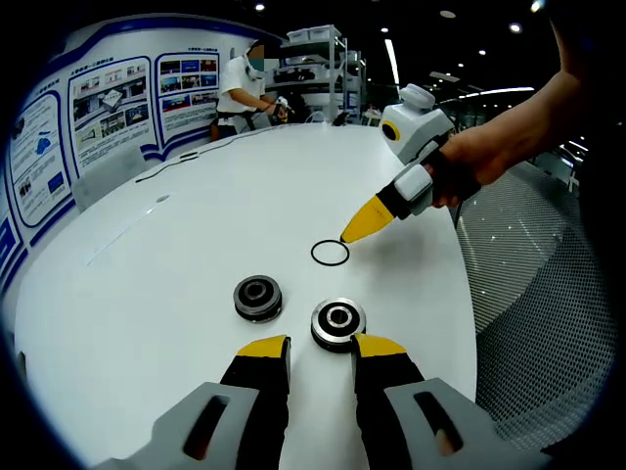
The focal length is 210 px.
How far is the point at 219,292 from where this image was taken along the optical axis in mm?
189

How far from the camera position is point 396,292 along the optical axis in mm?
188

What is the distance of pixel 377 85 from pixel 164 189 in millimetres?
6013

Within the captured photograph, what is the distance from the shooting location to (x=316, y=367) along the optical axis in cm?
13.3

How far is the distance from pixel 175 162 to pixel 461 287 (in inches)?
40.83

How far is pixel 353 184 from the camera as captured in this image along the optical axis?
1.323 feet

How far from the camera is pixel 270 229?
0.277m

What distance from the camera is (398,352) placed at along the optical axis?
0.257ft

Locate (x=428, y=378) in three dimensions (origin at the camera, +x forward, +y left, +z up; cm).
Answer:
(11.5, -8.6, -10.6)

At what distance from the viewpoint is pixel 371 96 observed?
14.676 feet

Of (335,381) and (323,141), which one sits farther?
(323,141)

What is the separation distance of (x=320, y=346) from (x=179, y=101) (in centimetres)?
264.7

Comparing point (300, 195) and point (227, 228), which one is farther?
point (300, 195)

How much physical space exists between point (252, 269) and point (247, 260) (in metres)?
0.016

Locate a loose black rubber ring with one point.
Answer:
(330, 253)

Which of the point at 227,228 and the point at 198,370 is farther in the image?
the point at 227,228

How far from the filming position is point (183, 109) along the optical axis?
1644 millimetres

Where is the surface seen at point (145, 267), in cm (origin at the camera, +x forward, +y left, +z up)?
(21.2, 23.7, -3.8)
